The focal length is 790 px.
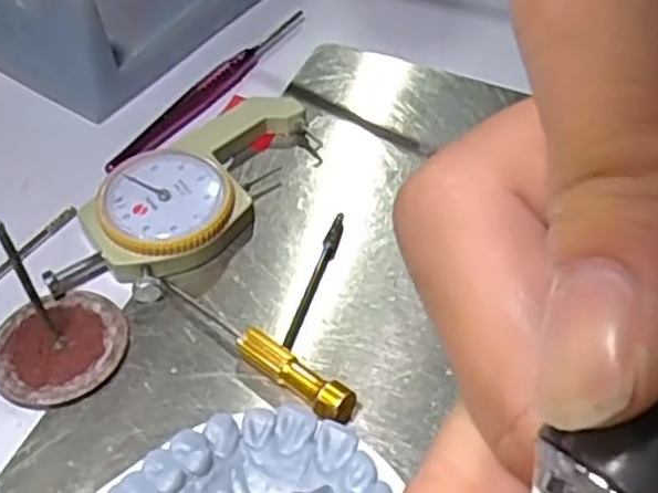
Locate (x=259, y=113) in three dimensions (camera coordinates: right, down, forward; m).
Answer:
(-0.022, -0.042, 0.250)

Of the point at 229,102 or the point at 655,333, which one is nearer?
the point at 655,333

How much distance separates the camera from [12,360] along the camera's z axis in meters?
0.199

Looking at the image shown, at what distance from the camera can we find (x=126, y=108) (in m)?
0.259

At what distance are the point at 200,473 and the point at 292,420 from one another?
0.021 m

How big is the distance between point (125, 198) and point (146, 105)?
0.050 m

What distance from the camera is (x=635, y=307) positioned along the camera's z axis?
71mm

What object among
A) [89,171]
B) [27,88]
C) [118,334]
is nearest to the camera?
[118,334]

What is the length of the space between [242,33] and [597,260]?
23.2cm

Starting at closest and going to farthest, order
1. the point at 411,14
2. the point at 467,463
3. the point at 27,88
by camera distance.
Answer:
1. the point at 467,463
2. the point at 27,88
3. the point at 411,14

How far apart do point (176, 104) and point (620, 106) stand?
0.656ft

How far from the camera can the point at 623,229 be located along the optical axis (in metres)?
0.074

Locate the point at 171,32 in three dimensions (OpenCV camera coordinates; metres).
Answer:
(-0.056, -0.076, 0.279)

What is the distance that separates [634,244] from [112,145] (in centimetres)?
20.2

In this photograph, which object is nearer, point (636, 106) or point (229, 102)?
point (636, 106)

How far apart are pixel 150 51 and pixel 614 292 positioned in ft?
0.752

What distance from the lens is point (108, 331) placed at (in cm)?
20.5

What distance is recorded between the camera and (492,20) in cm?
29.9

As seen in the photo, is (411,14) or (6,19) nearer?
(6,19)

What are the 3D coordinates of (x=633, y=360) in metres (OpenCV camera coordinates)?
(0.027, 0.010, 0.070)

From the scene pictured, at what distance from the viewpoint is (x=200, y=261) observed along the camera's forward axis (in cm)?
21.8

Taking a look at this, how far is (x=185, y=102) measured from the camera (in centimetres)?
25.8

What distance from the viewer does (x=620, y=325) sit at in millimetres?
71
